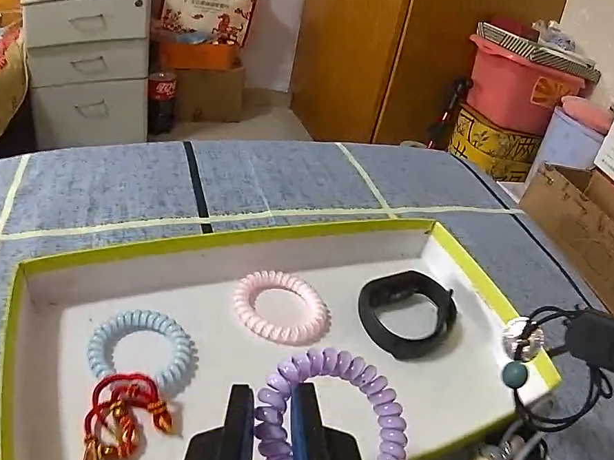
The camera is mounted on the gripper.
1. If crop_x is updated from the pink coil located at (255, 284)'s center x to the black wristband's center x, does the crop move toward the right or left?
right
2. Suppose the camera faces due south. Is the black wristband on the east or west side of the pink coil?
west
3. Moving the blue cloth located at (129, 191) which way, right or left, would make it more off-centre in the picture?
left
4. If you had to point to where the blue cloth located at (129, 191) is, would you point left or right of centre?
left
